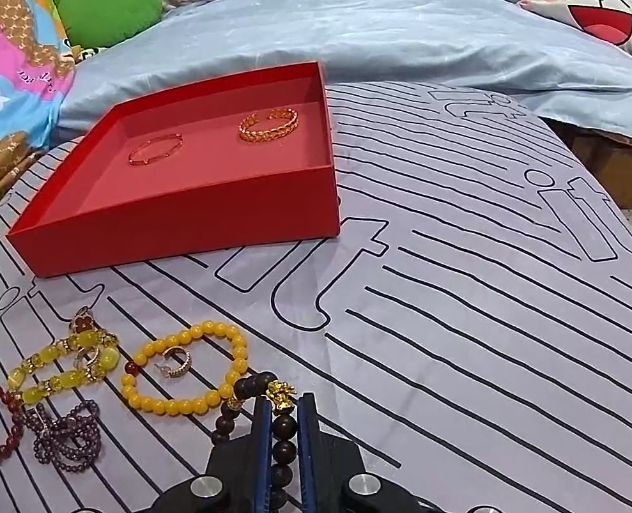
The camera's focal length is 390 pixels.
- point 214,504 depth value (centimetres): 6.5
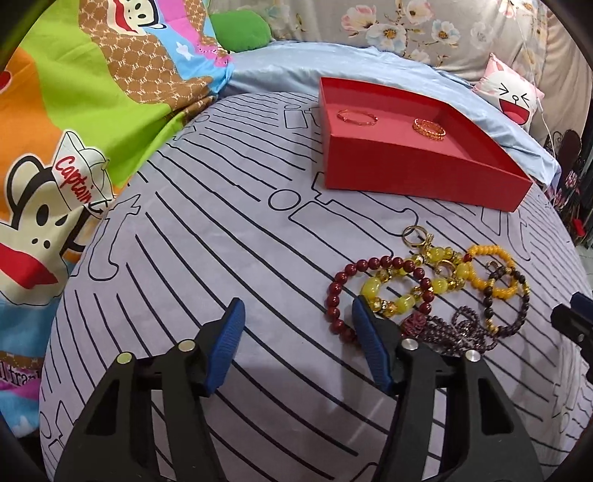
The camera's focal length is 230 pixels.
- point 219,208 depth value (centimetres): 17.1
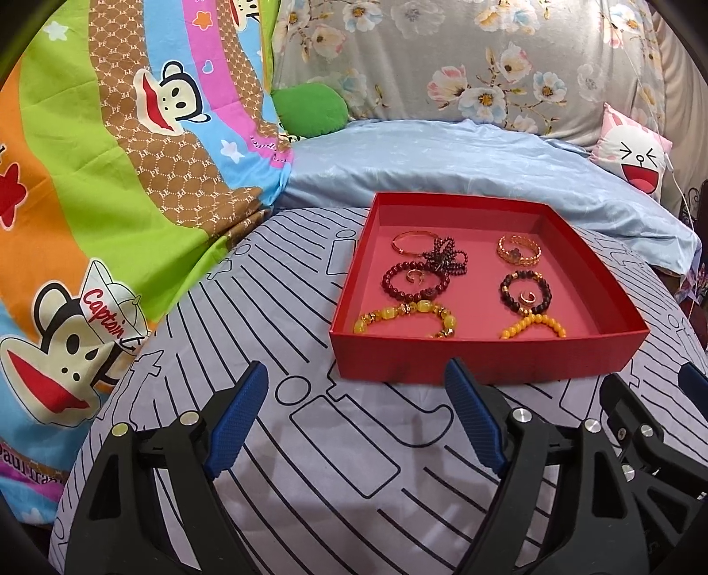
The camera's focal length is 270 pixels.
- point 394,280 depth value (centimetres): 26.5
